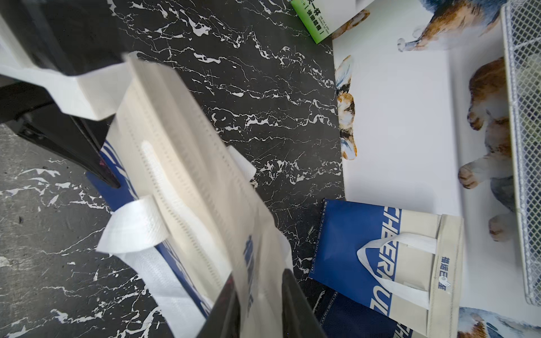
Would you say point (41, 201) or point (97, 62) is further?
point (41, 201)

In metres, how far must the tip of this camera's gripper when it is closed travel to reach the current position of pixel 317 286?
0.48

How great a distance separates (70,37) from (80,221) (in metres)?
0.28

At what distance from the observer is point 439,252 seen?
33.0 cm

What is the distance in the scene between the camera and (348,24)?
56.6cm

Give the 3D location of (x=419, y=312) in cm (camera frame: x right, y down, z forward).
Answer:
(26.5, 22.2, 31.8)

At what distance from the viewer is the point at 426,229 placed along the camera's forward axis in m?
0.35

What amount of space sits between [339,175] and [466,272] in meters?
0.32

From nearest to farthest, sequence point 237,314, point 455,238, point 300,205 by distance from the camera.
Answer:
point 237,314 < point 455,238 < point 300,205

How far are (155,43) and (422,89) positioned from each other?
0.56 metres

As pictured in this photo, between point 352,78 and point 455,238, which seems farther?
point 352,78

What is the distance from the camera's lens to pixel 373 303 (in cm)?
35.6

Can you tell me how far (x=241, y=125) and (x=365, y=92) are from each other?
384 millimetres

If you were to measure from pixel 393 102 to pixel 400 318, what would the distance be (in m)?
0.44

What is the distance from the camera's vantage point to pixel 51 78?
8.5 cm

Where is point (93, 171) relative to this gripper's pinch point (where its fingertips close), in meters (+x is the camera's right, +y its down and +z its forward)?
(-0.144, -0.051, 0.065)

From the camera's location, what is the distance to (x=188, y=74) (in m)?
0.35

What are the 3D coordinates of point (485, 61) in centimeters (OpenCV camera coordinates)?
(41.9, -19.3, 35.6)

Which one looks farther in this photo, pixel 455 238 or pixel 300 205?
pixel 300 205

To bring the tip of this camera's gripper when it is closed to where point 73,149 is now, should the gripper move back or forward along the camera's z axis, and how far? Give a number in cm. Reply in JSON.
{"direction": "forward", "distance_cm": 4.3}

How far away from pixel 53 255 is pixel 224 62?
0.39 metres

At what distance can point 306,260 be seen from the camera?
0.48 metres

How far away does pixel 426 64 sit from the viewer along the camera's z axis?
1.397 feet

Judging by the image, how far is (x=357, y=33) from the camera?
545 mm

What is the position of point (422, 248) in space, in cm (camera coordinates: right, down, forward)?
(29.1, 12.9, 34.2)

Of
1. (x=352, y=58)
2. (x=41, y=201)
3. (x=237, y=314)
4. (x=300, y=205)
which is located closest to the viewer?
(x=237, y=314)

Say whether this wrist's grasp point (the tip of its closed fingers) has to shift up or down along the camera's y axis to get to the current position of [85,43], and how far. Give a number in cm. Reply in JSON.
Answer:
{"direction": "up", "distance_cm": 10.3}
